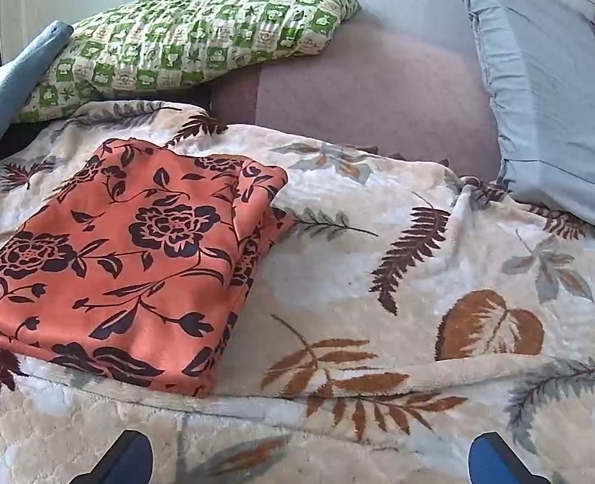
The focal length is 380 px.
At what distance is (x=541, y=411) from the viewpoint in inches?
10.29

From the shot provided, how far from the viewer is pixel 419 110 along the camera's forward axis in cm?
62.6

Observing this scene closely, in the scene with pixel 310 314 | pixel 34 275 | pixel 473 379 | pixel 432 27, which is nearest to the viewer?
pixel 34 275

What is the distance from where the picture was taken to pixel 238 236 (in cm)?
30.8

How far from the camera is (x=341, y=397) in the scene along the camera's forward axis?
0.253 metres

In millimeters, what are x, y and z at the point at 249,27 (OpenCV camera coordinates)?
(-78, -354, 549)

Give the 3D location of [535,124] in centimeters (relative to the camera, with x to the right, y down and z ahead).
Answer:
(36.0, -20.2, 49.3)

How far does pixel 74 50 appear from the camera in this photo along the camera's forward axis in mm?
524

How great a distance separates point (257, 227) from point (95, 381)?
182 mm

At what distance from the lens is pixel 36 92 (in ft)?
1.705

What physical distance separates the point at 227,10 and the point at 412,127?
0.373 meters

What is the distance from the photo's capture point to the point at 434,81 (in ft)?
2.046

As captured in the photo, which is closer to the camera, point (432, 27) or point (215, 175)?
point (215, 175)

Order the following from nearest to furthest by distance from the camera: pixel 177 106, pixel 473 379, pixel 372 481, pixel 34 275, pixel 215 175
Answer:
pixel 372 481 < pixel 34 275 < pixel 473 379 < pixel 215 175 < pixel 177 106

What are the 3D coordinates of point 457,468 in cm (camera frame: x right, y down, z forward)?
(11.2, 15.1, 21.2)

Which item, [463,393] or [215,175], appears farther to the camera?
[215,175]

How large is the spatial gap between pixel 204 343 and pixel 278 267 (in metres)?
0.163

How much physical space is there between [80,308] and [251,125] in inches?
18.19

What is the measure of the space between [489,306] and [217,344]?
299mm

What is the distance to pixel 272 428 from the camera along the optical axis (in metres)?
0.229

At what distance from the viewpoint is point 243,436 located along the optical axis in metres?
0.222

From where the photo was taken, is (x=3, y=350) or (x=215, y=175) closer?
(x=3, y=350)

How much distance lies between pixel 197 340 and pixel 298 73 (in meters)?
0.549
